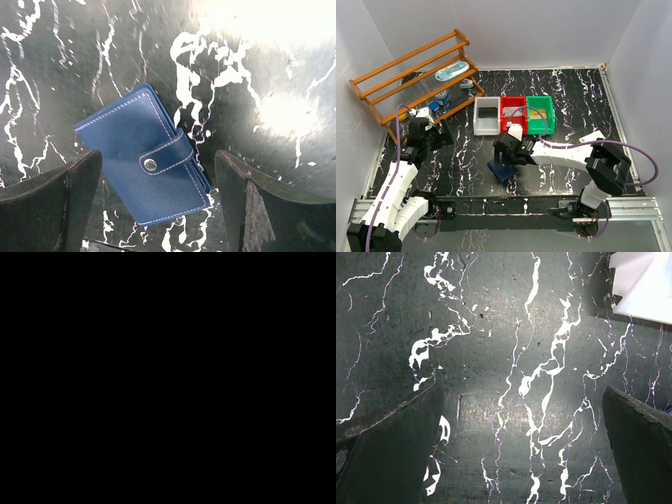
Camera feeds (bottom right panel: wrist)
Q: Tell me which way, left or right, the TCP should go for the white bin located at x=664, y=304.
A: right
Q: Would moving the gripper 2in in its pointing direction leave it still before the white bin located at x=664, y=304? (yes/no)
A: yes
